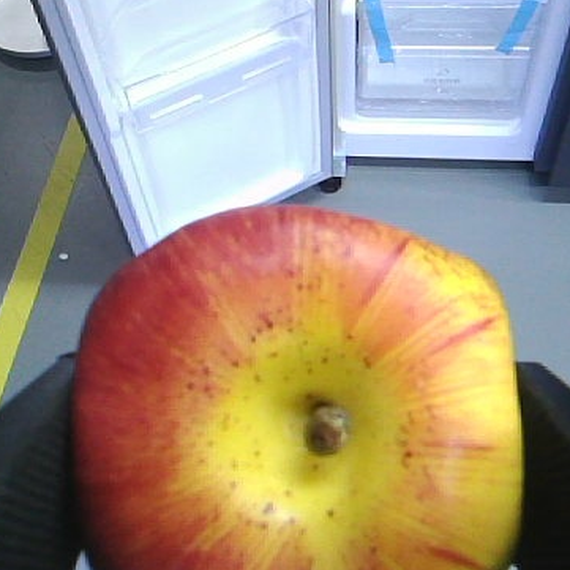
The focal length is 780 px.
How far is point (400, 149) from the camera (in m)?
1.442
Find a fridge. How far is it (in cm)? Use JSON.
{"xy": [256, 24], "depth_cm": 104.8}
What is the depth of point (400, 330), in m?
0.104
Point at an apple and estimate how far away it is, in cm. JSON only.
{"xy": [299, 427], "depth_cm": 10.3}
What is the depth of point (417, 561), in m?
0.089
